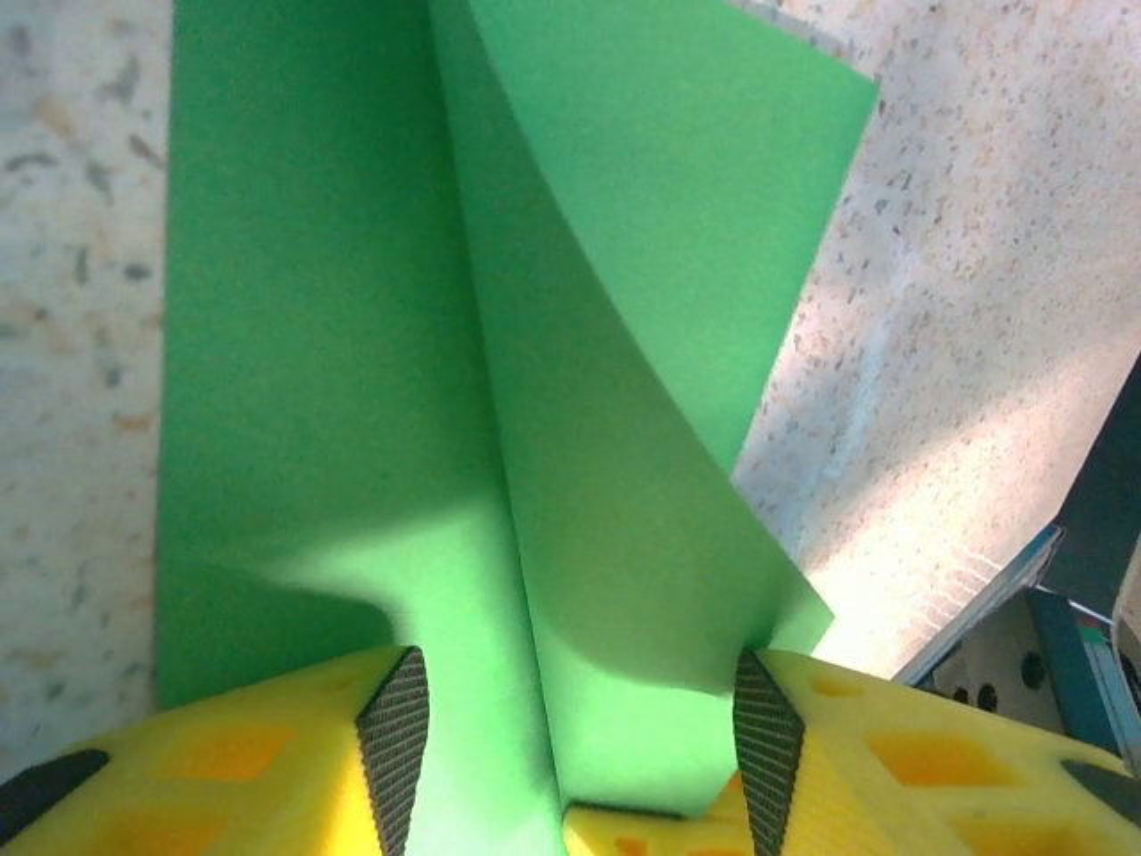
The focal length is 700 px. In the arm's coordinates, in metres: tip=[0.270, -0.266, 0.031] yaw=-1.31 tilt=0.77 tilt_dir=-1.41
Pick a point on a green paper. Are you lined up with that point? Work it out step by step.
Green paper: pixel (651, 156)
Going straight down, the gripper lands at: (494, 607)
Gap right in the image ≈ 0.030 m
Gap up in the image ≈ 0.060 m
Image right, in the arm's axes = (cos(yaw), sin(yaw)) = (cos(-1.31), sin(-1.31)) = (0.258, -0.966)
Image up, in the arm's axes = (-sin(yaw), cos(yaw)) = (0.966, 0.258)
Move = gap right × image right + gap up × image up = 0.030 × (0.258, -0.966) + 0.060 × (0.966, 0.258) = (0.066, -0.013) m
New position = tip + move = (0.270, -0.266) + (0.066, -0.013) = (0.336, -0.279) m
Length of the move = √(0.066² + (-0.013)²) = 0.067 m
Lined up (within 0.02 m)? 0.067 ≥ 0.02, so no
